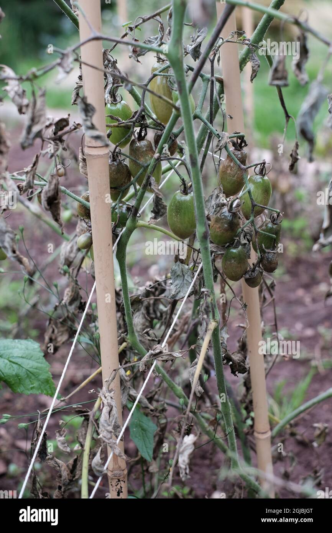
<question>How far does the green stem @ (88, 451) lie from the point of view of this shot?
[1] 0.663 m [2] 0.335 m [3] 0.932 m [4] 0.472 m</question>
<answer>1</answer>
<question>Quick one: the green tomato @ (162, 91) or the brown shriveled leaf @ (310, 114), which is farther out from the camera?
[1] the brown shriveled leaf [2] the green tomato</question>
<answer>2</answer>
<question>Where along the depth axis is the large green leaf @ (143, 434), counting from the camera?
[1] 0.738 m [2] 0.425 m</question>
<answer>1</answer>
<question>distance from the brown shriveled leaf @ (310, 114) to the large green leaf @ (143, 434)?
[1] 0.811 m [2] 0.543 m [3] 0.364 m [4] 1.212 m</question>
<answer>3</answer>
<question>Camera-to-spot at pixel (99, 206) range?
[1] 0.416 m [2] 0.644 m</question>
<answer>2</answer>
